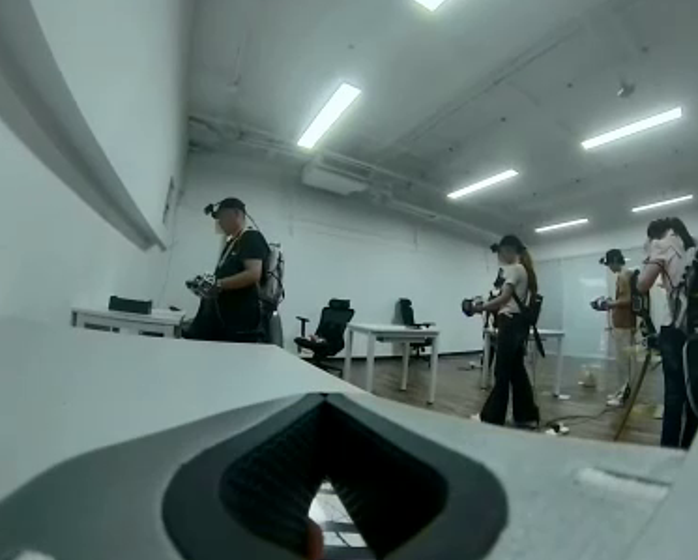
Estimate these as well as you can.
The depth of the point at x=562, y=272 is 521.7 centimeters.
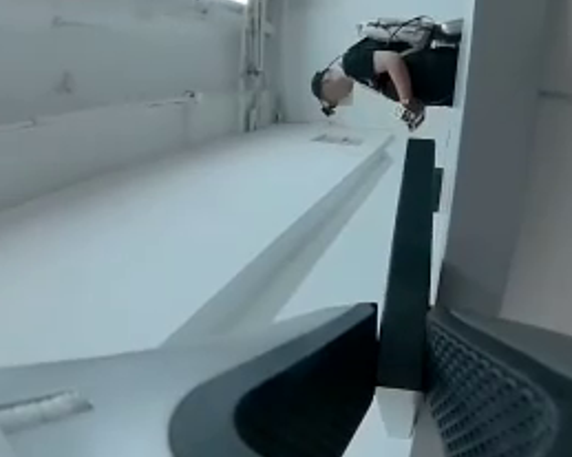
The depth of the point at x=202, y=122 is 331.9 centimeters.
